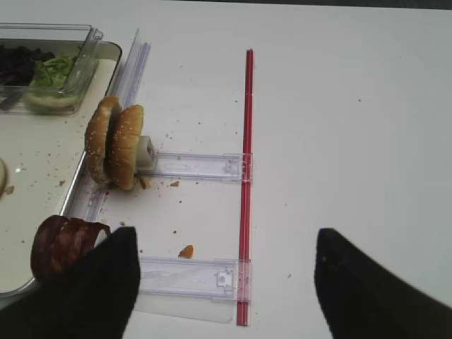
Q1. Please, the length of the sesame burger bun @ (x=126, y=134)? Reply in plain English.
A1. Looks like 3.3 inches.

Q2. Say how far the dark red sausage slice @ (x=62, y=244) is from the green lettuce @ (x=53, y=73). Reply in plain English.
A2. Just about 11.3 inches.

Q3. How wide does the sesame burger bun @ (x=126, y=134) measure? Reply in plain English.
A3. 1.0 inches, roughly.

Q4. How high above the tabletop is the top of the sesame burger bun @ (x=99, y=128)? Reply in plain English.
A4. It reaches 3.7 inches.

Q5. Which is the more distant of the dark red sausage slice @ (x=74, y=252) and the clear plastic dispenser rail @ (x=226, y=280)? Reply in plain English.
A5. The clear plastic dispenser rail.

